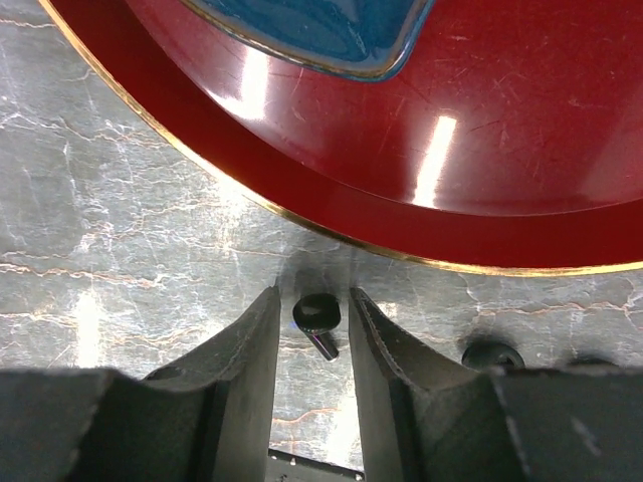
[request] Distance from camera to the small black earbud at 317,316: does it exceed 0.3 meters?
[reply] No.
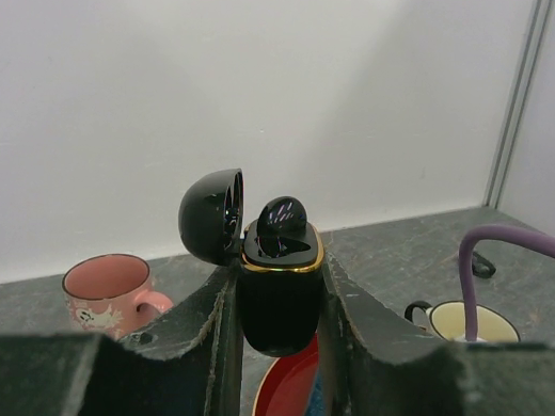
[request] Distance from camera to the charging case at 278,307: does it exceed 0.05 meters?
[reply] Yes.
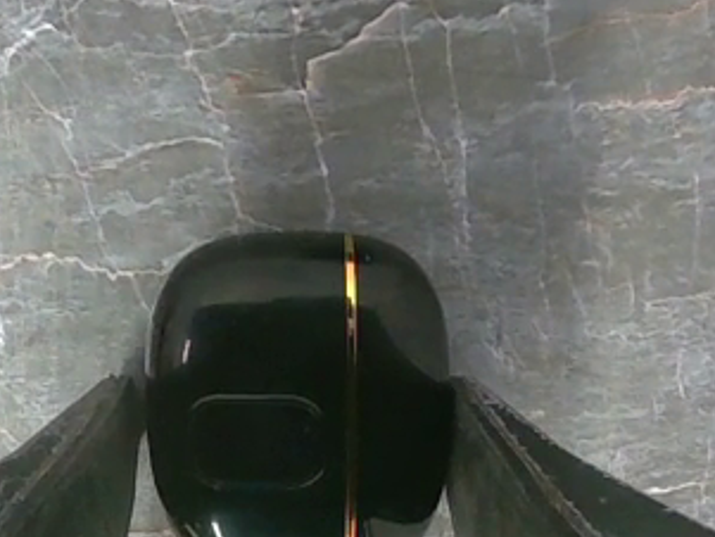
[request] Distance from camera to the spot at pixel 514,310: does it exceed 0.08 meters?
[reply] Yes.
